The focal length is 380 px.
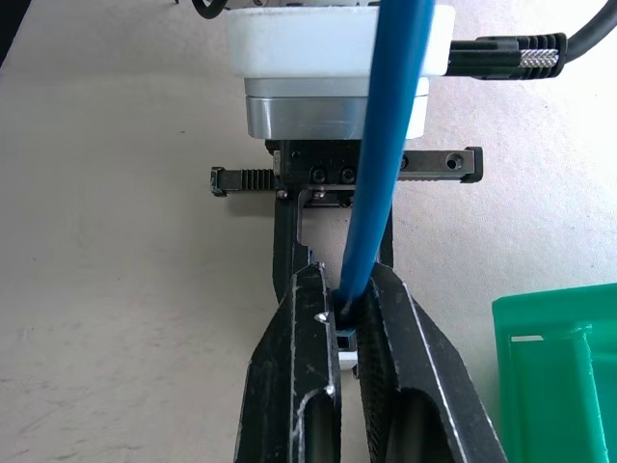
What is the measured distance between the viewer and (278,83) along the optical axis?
3.49 inches

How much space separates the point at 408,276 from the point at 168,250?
0.370 feet

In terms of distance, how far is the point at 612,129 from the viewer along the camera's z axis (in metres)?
0.21

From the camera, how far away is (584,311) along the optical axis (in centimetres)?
12.4

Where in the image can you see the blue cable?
[386,145]

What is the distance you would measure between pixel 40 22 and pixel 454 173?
0.27 meters

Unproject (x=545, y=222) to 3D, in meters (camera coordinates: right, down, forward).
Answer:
(0.120, -0.005, 0.187)

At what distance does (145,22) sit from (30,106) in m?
0.09

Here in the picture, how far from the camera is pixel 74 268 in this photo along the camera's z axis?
0.571ft

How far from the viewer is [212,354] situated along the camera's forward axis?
0.16 meters

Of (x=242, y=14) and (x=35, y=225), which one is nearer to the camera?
(x=242, y=14)

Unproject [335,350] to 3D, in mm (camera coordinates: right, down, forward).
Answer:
(5, 20, 64)

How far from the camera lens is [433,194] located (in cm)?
19.2

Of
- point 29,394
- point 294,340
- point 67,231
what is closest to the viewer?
point 294,340

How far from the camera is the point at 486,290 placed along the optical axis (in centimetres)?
17.2

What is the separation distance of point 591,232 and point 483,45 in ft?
0.44

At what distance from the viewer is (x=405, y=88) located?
54 mm

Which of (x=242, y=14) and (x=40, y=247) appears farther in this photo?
(x=40, y=247)
